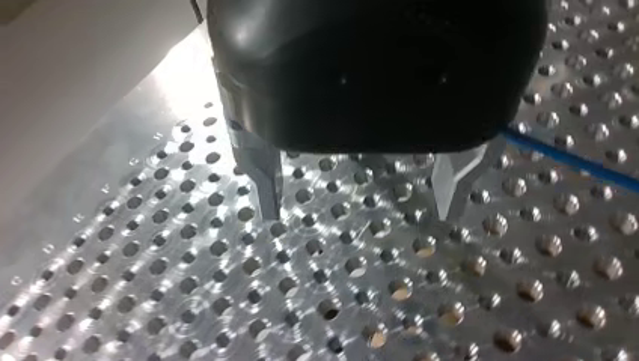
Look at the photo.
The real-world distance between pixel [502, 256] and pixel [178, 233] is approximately 14cm.
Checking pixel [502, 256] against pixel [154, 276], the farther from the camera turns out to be pixel [154, 276].
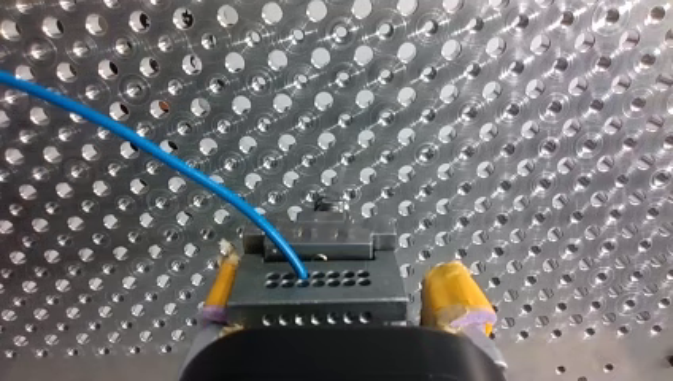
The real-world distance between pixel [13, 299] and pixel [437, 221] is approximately 25cm.
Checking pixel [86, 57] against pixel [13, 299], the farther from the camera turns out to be pixel [13, 299].
